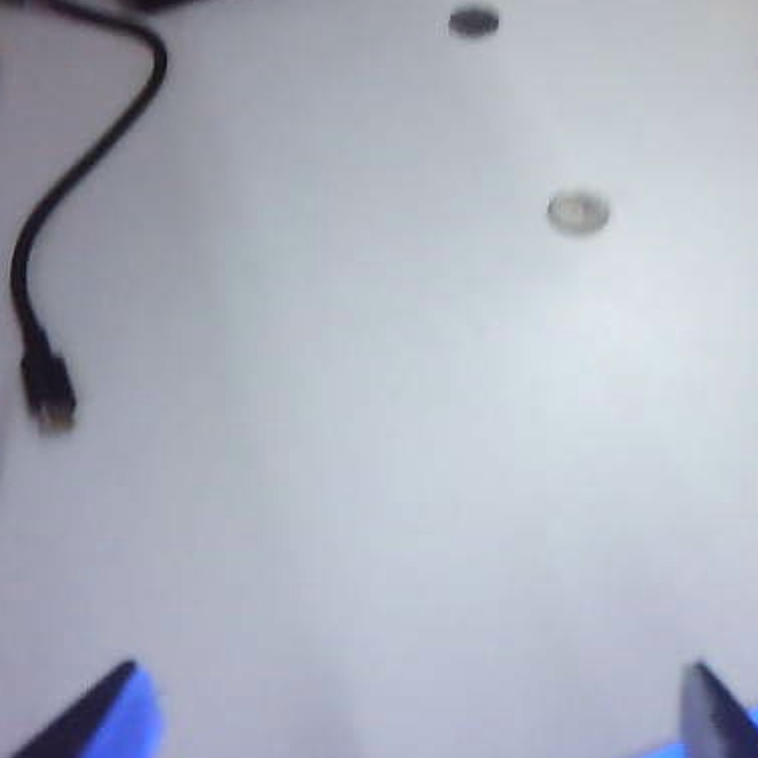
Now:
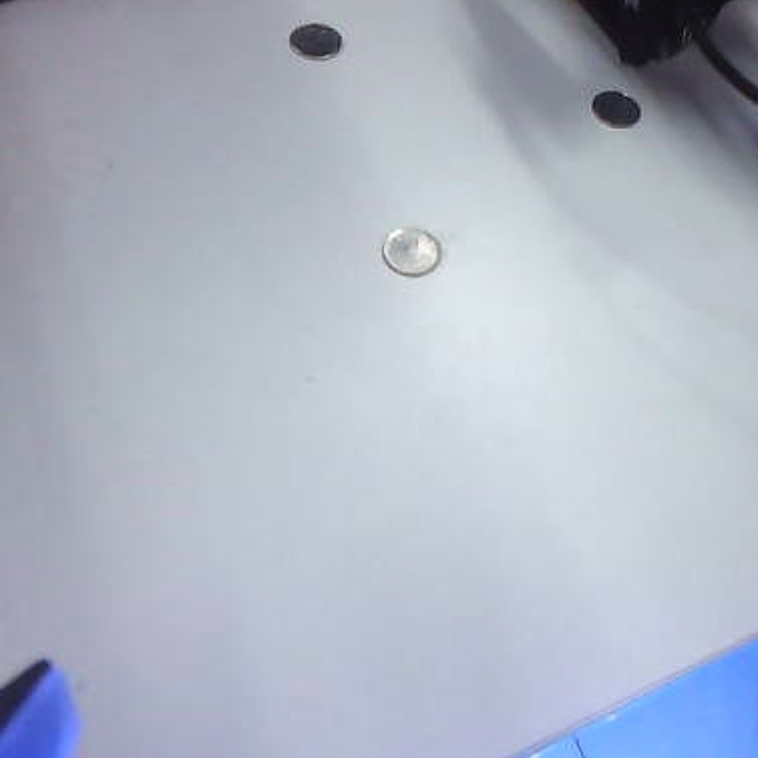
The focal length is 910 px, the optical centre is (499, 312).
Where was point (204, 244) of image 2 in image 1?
[370, 212]
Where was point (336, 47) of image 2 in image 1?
[495, 24]
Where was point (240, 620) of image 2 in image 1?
[413, 573]
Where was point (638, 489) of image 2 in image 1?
out of view
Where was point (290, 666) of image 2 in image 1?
[465, 622]
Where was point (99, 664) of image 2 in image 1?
[275, 612]
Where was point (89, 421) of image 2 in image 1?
[264, 378]
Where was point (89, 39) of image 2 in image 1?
[262, 32]
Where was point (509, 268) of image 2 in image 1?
[681, 227]
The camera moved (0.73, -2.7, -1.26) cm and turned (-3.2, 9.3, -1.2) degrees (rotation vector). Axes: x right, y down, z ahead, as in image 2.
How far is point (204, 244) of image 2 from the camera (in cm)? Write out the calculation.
Same point in image 1: (370, 212)
Lens distortion: small
Corrected for the turn = (370, 212) rotated by (3.2, -9.3, 1.2) degrees = (215, 151)
Parallax in y = 151 − 244 = -93 px
Pixels from centre = 151 − 312 = -161 px
Depth = (focal length × move down − pixels from centre × move ahead) / parallax = (910 × (-2.7) − (-161) × (-1.26)) / (-93) = (-2457 − 202.86) / (-93) = -2659.86 / (-93) = 28.6 cm
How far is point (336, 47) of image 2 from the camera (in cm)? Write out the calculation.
Same point in image 1: (495, 24)
Lens distortion: small
Corrected for the turn = (495, 24) rotated by (3.2, -9.3, 1.2) degrees = (351, -39)
Parallax in y = -39 − 47 = -86 px
Pixels from centre = -39 − 312 = -351 px
Depth = (focal length × move down − pixels from centre × move ahead) / parallax = (910 × (-2.7) − (-351) × (-1.26)) / (-86) = (-2457 − 442.26) / (-86) = -2899.26 / (-86) = 33.7 cm
